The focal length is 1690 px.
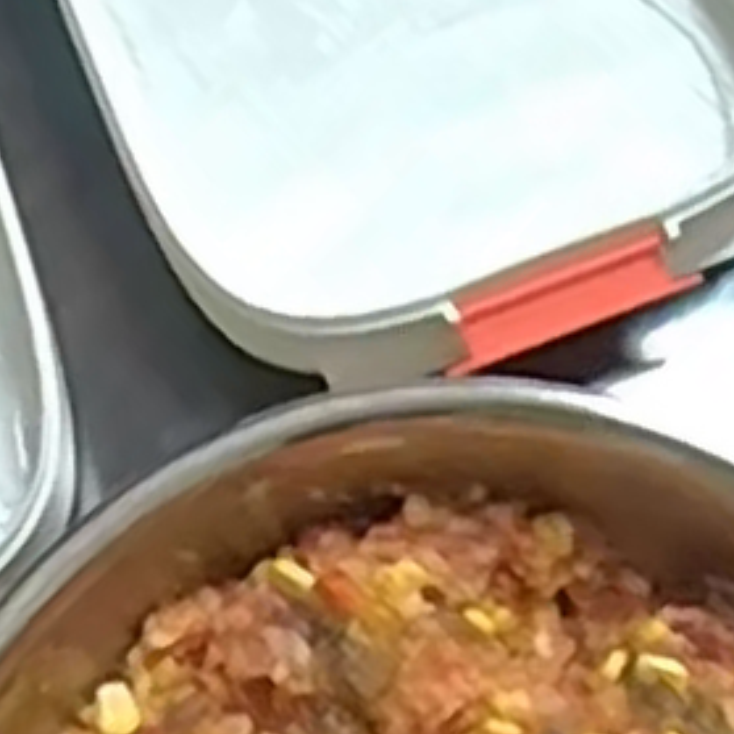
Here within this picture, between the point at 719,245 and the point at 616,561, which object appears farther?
the point at 719,245

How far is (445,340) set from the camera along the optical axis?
1.663 ft

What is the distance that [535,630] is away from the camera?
0.46m

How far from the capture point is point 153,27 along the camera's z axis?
0.58 metres

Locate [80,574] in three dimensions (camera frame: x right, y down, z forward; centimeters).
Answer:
(-6.9, 5.0, 41.2)

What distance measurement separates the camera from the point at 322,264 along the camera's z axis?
536 millimetres

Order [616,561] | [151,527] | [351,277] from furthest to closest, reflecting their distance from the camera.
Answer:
[351,277] > [616,561] > [151,527]

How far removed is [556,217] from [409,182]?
0.162ft

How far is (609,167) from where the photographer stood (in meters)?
0.56

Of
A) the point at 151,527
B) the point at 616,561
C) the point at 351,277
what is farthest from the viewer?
the point at 351,277

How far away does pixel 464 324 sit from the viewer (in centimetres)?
50.4

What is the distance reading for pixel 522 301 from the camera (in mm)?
507

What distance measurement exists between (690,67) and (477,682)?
24.1 centimetres

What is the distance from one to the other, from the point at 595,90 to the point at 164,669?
245 millimetres

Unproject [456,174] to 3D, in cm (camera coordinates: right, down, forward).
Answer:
(2.9, -6.3, 55.5)

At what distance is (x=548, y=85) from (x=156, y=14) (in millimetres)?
138

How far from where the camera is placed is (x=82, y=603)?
423 millimetres

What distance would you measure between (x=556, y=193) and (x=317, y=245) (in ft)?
0.27

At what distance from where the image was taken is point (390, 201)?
0.55 meters

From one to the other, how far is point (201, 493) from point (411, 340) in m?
0.11

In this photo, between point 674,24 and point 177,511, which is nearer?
point 177,511

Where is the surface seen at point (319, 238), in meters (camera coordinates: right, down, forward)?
(-0.015, -0.041, 0.542)

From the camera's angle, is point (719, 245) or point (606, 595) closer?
point (606, 595)
